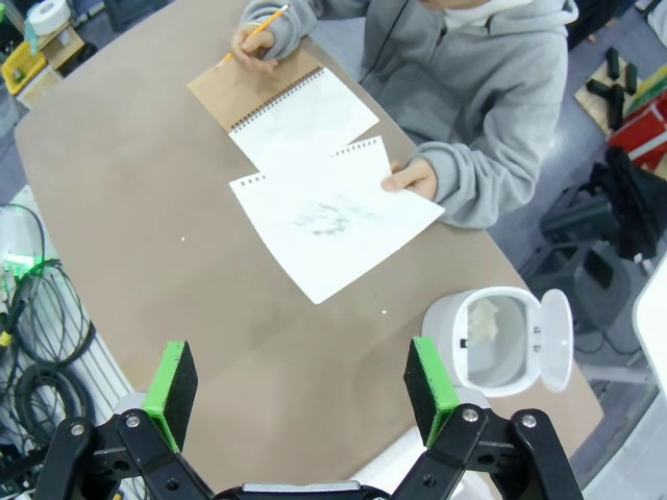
* **dist the spot at (626,172) to the spot at (85,34) (millimetres):** 2738
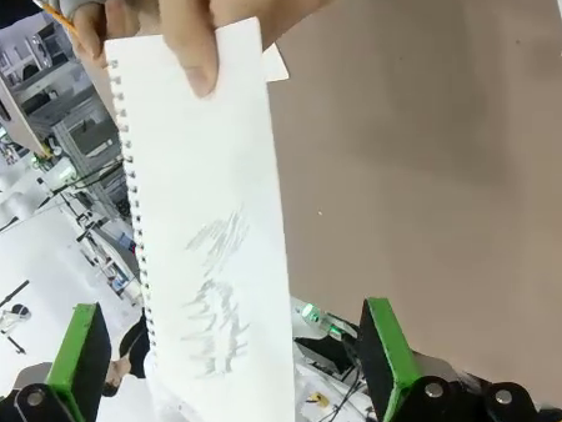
* **dist the spot at (379,295) to the spot at (527,275) (millimetres):** 215
